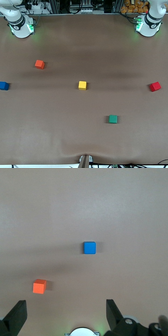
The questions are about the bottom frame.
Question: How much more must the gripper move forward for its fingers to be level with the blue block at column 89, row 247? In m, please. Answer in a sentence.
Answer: Only counting the approach direction, the blue block at column 89, row 247 is forward of the fingertip plane by 0.427 meters.

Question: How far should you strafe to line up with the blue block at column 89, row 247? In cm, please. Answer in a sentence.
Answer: The lateral shift required before the jaws line up with the blue block at column 89, row 247 is 7.5 centimeters right.

